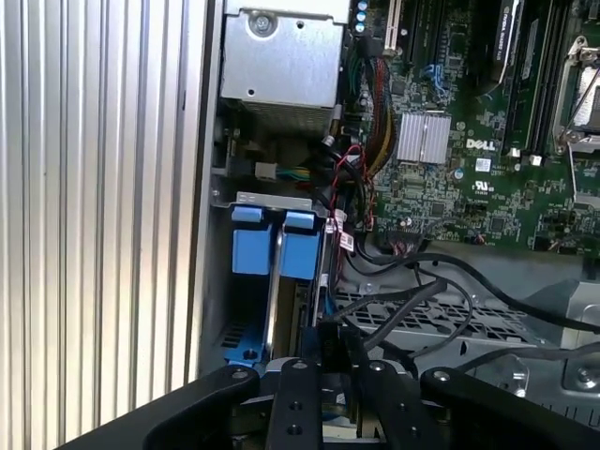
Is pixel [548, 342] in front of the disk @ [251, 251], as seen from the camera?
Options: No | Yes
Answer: No
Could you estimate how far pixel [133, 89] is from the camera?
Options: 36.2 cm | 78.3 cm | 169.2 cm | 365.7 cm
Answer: 36.2 cm
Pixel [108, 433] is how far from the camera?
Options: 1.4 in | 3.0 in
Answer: 3.0 in
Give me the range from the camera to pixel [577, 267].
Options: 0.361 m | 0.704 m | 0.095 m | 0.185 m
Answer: 0.361 m
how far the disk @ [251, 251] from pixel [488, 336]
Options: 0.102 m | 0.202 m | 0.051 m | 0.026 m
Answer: 0.202 m
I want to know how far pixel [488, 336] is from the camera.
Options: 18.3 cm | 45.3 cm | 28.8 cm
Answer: 28.8 cm
